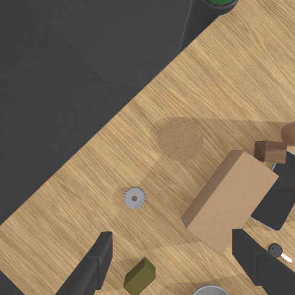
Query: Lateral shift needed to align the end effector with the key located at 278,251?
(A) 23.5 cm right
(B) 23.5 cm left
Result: A
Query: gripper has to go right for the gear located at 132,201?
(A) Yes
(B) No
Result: B
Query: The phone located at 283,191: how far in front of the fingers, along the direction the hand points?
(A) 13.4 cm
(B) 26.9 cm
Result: B
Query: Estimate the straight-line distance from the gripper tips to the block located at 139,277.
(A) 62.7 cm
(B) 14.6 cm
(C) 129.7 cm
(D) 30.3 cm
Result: D
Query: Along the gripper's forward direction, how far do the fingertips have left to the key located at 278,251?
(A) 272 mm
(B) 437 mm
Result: A
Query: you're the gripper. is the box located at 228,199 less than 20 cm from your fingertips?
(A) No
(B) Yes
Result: A
